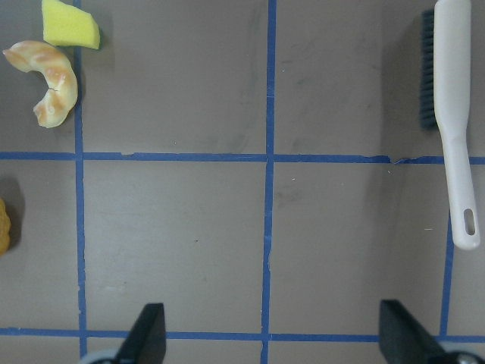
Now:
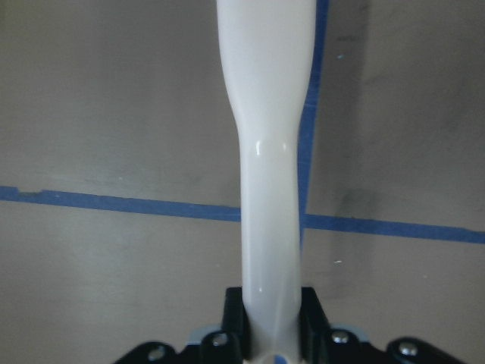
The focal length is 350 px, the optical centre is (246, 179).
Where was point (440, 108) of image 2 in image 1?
[338, 92]
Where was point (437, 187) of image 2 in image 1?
[343, 134]
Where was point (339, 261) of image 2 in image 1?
[295, 179]
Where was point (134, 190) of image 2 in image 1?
[182, 149]
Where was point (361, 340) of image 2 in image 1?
on the gripper
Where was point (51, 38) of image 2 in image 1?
[138, 73]
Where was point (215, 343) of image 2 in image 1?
on the gripper
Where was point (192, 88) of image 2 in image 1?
[209, 93]
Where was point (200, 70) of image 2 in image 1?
[213, 83]
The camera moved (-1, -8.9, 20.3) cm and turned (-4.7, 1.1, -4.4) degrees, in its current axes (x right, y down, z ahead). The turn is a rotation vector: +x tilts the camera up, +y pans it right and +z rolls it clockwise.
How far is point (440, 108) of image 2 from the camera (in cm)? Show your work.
Same point in image 1: (338, 92)
Lens distortion: small
Without the rotation = (338, 92) rotated by (4.7, -1.1, 4.4) degrees = (341, 69)
Disparity in x = 341 - 440 = -99 px
Pixels from centre = 341 - 246 = 95 px
Depth = (focal length * move right - pixels from centre * move ahead) / disparity = (350 * (-1) - 95 * 20.3) / (-99) = (-350 - 1928.5) / (-99) = -2278.5 / (-99) = 23.0 cm
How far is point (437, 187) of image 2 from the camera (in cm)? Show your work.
Same point in image 1: (343, 134)
Lens distortion: small
Without the rotation = (343, 134) rotated by (4.7, -1.1, 4.4) degrees = (341, 112)
Disparity in x = 341 - 437 = -96 px
Pixels from centre = 341 - 246 = 95 px
Depth = (focal length * move right - pixels from centre * move ahead) / disparity = (350 * (-1) - 95 * 20.3) / (-96) = (-350 - 1928.5) / (-96) = -2278.5 / (-96) = 23.7 cm
